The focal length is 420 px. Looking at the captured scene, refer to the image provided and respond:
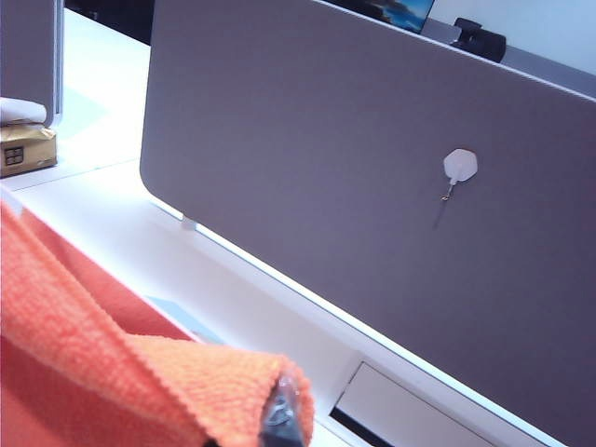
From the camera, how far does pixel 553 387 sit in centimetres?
43.7

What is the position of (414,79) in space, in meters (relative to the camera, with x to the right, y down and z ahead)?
(0.106, -0.136, 0.405)

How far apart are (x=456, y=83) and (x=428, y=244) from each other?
0.163 meters

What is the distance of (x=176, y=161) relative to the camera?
1.940 ft

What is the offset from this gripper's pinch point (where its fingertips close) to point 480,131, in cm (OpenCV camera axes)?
(17.3, -12.0, 29.6)

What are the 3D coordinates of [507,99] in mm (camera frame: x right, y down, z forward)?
(179, -108, 373)

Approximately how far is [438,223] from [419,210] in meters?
0.023

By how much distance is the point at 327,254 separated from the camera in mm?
518

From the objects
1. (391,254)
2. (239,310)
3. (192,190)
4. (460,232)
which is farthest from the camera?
(192,190)

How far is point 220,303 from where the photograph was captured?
519 millimetres

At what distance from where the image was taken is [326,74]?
0.445 meters

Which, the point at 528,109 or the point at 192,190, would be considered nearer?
the point at 528,109

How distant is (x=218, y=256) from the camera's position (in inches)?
23.59

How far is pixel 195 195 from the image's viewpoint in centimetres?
59.5

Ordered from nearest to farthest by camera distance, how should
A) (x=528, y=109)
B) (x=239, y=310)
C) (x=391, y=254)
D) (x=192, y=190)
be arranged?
(x=528, y=109), (x=391, y=254), (x=239, y=310), (x=192, y=190)

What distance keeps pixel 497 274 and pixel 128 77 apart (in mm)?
1090

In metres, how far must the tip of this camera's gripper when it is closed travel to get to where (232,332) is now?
0.405

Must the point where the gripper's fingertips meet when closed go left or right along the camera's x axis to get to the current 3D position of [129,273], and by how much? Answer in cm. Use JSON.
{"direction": "left", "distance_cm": 20.3}

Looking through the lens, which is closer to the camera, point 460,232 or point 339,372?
point 460,232

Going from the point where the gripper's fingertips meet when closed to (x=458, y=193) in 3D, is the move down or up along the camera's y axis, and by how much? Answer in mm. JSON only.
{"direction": "up", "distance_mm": 66}

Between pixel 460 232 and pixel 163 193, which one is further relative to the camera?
pixel 163 193

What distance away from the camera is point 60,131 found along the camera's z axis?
779 mm

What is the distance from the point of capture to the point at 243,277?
0.574 meters

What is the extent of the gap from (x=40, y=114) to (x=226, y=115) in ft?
1.062

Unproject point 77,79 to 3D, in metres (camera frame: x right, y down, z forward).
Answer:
(-0.547, -0.346, 1.032)

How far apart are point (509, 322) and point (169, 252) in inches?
16.59

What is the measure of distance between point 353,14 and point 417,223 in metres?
0.219
